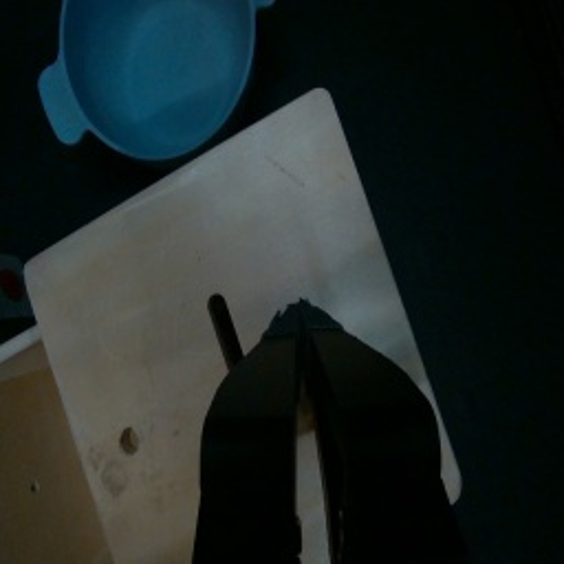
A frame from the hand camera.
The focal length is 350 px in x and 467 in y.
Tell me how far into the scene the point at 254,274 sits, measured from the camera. About 0.139 meters.
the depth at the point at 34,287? About 0.140 meters.
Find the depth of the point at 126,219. About 0.140 meters.
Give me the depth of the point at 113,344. About 0.139 meters.
